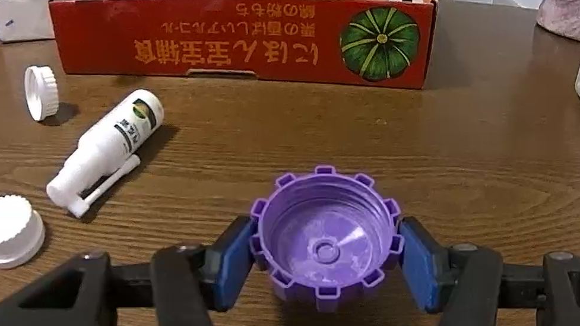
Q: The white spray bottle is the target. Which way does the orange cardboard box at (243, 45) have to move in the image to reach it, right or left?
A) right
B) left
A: B)
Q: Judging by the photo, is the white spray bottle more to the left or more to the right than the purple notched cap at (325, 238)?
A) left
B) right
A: A)
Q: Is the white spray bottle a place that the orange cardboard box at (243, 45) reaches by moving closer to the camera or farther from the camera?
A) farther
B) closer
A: B)
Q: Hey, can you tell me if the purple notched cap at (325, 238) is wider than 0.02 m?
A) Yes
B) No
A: A)
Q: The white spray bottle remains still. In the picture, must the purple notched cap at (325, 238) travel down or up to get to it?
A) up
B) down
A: A)
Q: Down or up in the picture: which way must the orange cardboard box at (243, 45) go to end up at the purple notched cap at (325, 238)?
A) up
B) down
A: B)
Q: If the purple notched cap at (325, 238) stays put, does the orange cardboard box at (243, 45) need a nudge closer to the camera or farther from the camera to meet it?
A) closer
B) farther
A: A)
